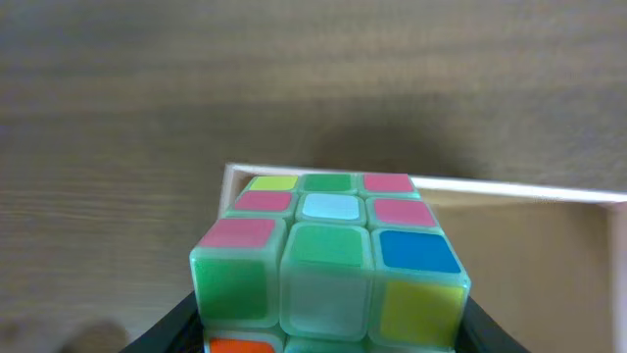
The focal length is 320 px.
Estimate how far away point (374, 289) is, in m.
0.063
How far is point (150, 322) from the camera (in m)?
0.260
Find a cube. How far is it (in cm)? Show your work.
Location: (327, 265)
Opposite edges: (280, 277), (371, 285)
Size in pixels = √((371 - 280)² + (285 - 277)²) = 91 px
True size ≈ 1.8 cm
Depth = focal length · true size / size in pixels = 320 · 1.8 / 91 = 6.3 cm
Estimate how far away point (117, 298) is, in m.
0.267
